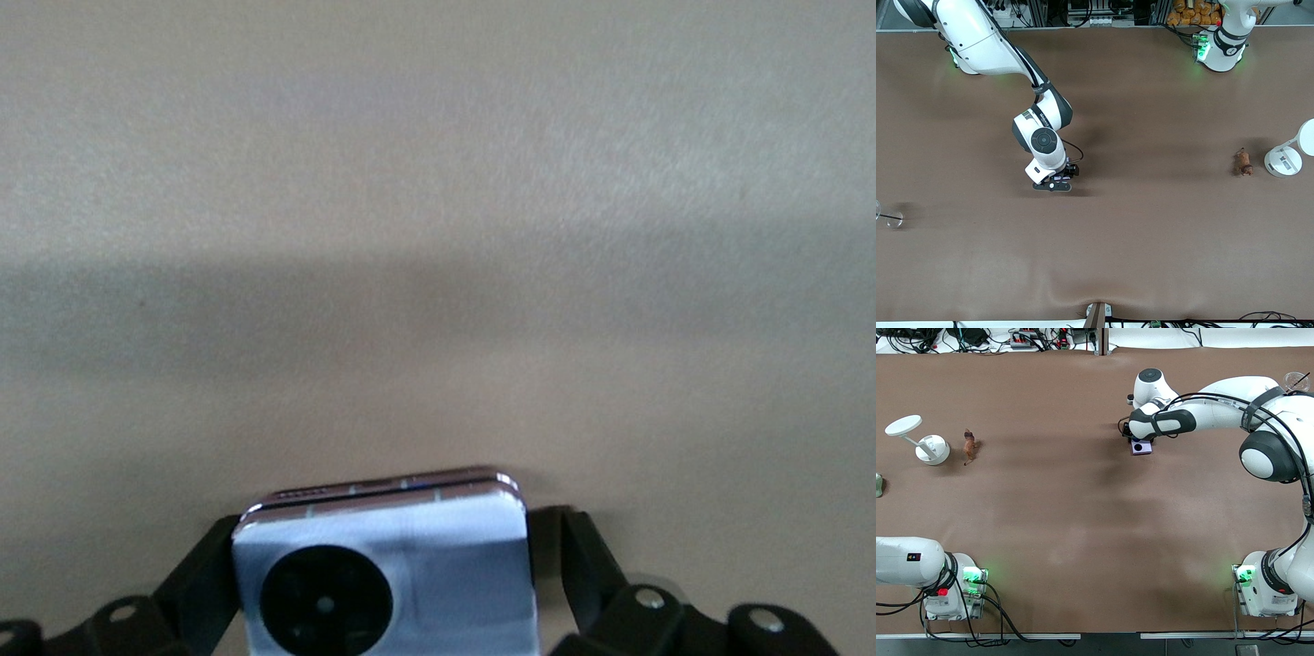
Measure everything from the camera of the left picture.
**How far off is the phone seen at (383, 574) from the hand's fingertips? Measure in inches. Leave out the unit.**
1.5

